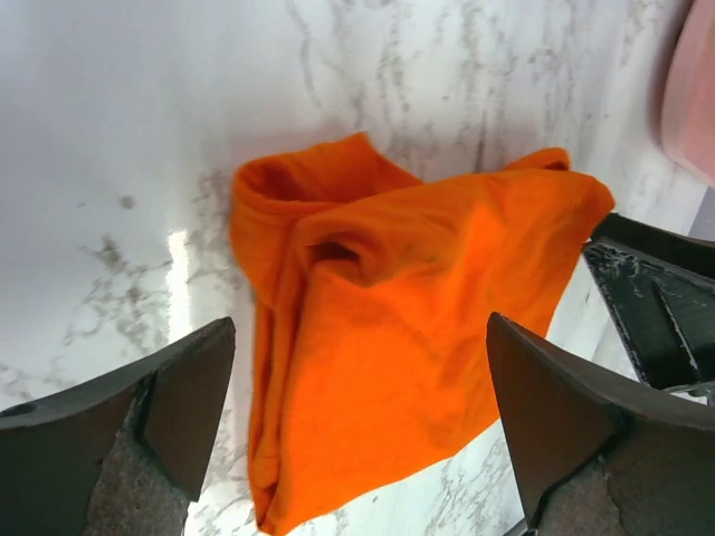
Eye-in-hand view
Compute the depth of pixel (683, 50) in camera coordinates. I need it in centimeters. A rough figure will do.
34 cm
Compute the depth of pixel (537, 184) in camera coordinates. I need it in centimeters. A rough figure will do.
22 cm
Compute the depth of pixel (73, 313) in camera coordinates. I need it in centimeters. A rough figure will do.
15 cm
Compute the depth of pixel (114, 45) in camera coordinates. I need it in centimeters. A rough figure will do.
13 cm
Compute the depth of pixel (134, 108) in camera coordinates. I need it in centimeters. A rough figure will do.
14 cm
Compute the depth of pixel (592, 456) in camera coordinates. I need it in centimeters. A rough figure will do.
8 cm
